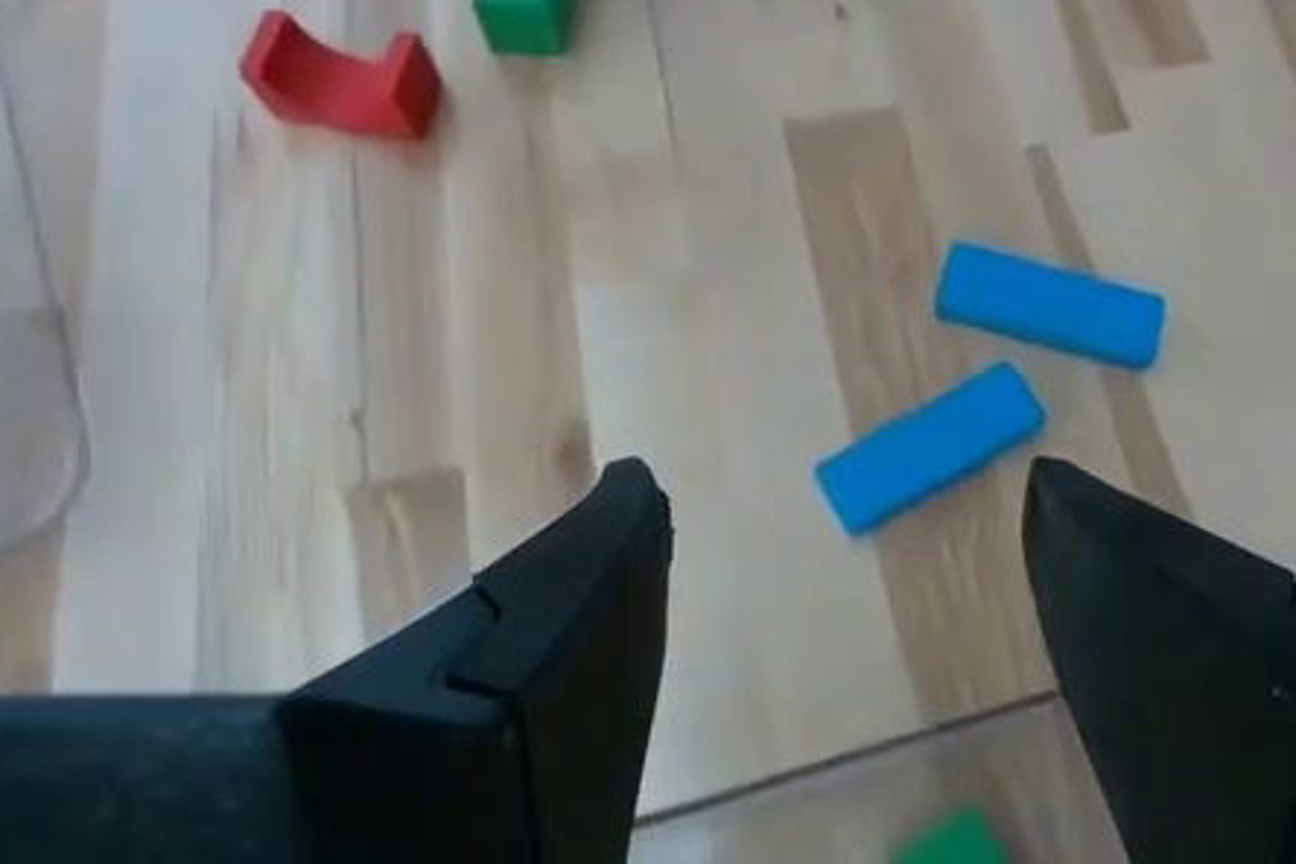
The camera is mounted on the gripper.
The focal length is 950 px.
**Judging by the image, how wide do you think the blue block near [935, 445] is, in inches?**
1.0 inches

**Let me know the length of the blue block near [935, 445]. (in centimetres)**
7.7 centimetres

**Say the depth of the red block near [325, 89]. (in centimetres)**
35.9 centimetres

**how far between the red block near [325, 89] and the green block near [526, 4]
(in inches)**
3.3 inches

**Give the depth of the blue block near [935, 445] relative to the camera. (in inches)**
12.1 inches

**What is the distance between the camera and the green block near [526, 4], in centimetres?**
34.9 centimetres

